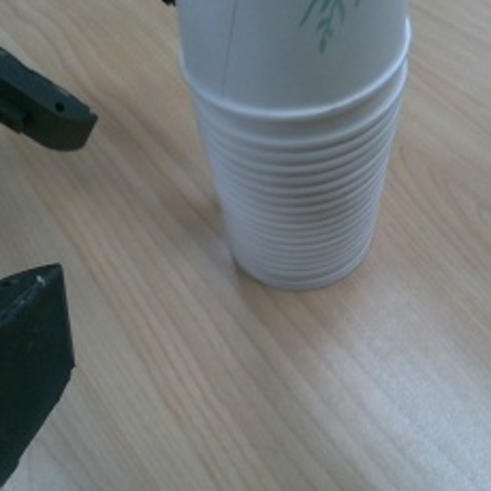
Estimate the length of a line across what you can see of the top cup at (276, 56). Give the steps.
True size ≈ 6.5 cm
Endpoints: (182, 56), (404, 56)
Size in pixels = 404 - 182 = 222 px
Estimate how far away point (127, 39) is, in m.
0.339
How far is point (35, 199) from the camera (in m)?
0.270
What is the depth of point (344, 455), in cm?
18.2
